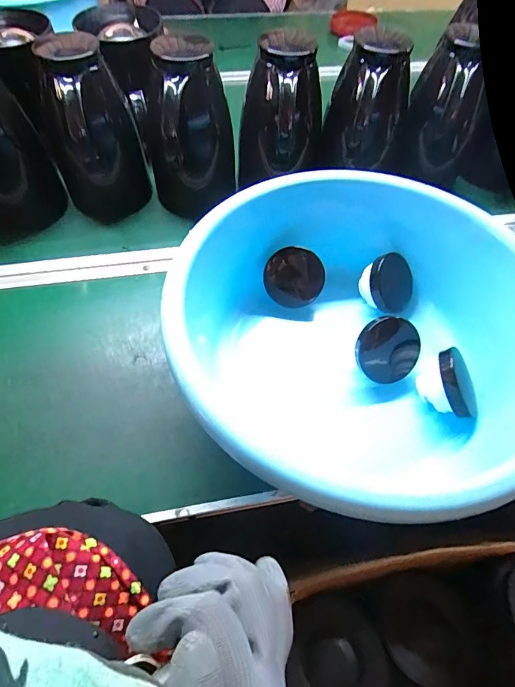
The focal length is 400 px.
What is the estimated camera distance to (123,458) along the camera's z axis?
0.425m

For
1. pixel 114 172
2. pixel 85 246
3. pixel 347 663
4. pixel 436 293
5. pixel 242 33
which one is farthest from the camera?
pixel 242 33

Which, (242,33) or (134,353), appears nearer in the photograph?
(134,353)

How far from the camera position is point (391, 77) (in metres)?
0.520

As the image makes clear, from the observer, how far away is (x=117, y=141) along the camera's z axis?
2.002 ft

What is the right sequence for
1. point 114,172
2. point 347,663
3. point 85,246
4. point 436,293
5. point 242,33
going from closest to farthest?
point 347,663 → point 436,293 → point 85,246 → point 114,172 → point 242,33

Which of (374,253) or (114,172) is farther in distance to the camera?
(114,172)

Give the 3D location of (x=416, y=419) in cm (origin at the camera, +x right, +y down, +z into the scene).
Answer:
(18.1, 8.7, 45.7)

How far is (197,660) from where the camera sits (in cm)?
15.7

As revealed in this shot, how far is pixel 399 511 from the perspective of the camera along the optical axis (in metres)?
0.287

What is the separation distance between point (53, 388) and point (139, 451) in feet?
0.446

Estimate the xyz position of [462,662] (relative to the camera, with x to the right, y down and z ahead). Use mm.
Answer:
(231, 358, 451)

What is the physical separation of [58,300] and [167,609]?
17.74 inches

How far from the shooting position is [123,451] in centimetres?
43.0

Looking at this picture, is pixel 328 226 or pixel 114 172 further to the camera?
pixel 114 172

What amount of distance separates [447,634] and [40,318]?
2.076 ft

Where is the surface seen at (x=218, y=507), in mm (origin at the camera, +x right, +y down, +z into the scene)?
(-39, 166, 407)

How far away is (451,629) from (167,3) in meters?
1.269

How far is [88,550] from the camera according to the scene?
10.75 inches

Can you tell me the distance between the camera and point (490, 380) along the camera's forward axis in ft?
1.528

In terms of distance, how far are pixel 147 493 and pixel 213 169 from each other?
480 millimetres

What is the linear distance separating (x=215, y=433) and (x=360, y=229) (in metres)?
0.331

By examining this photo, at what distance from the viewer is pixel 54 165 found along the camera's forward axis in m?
0.626
